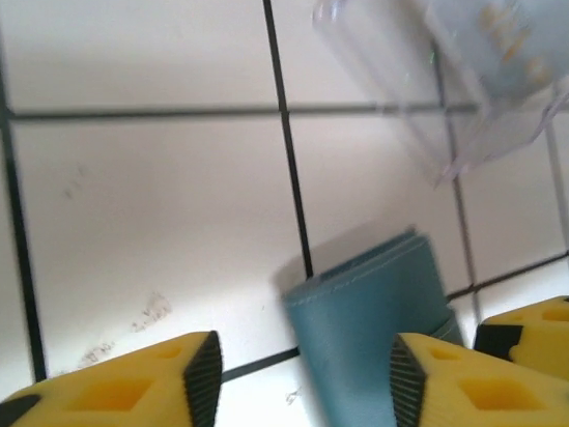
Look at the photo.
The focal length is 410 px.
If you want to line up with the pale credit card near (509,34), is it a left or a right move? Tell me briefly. Right for the pale credit card near (509,34).
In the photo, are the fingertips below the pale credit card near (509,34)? Yes.
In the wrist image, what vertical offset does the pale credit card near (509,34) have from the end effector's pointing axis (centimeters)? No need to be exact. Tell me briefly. 6 centimeters up in the tool frame.
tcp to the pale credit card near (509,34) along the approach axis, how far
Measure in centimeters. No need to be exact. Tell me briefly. Looks like 14 centimeters.
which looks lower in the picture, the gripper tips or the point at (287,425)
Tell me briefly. In the picture, the point at (287,425) appears lower than the gripper tips.
